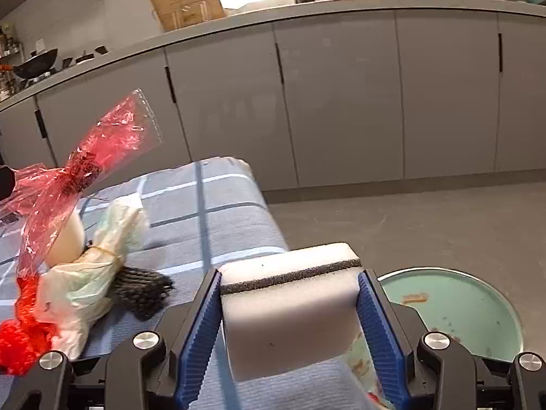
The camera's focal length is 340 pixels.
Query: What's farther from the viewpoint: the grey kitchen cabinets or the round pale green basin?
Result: grey kitchen cabinets
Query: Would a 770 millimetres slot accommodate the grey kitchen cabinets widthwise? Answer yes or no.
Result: Yes.
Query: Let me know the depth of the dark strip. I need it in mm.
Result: 117
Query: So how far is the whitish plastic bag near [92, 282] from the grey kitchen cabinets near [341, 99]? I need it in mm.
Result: 1060
